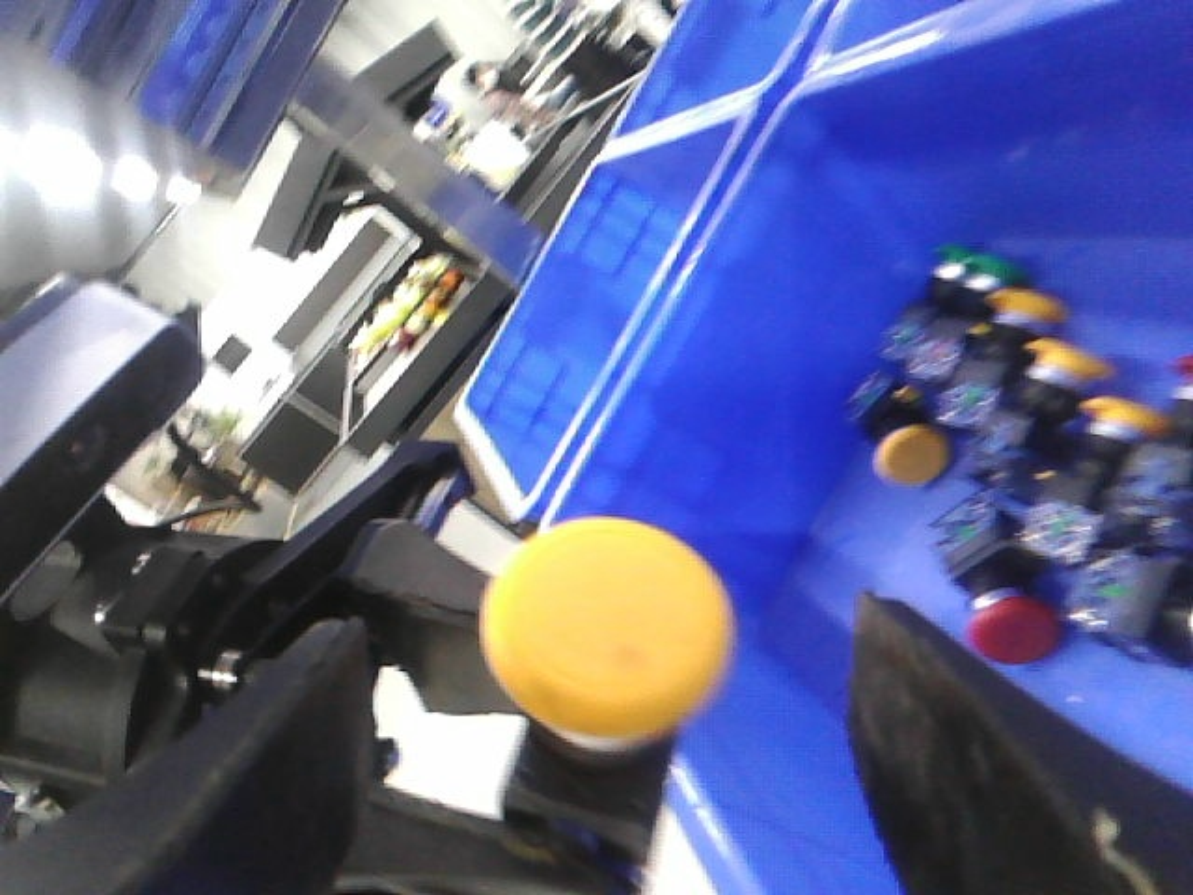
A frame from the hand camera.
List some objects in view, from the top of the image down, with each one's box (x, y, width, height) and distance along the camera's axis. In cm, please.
blue plastic bin: [548, 0, 645, 895]; 41.9 cm
blue plastic bin: [457, 103, 296, 415]; 96.8 cm

